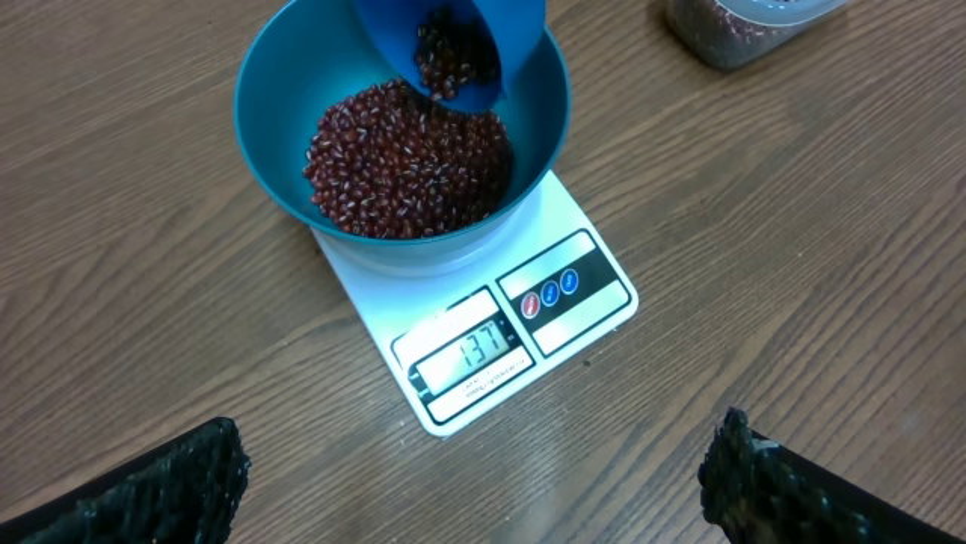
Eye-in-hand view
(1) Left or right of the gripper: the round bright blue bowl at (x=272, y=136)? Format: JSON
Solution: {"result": "left"}
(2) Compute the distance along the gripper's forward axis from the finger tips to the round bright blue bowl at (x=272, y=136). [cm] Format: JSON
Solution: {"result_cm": 19.6}
